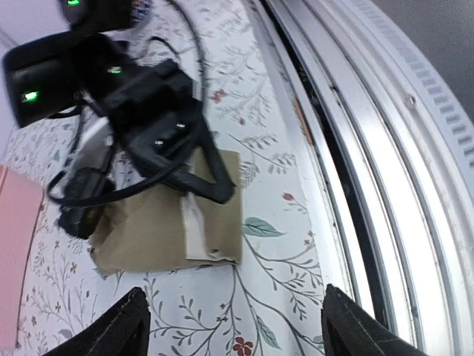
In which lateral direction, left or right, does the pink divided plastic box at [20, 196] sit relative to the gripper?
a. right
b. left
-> b
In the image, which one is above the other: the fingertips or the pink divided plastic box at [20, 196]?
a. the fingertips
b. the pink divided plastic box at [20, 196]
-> b
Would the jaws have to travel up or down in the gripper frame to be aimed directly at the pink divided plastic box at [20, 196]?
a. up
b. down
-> b
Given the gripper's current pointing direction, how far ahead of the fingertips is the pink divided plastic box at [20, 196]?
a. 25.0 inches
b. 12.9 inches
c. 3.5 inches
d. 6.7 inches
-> d
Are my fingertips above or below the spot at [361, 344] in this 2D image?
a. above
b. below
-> a
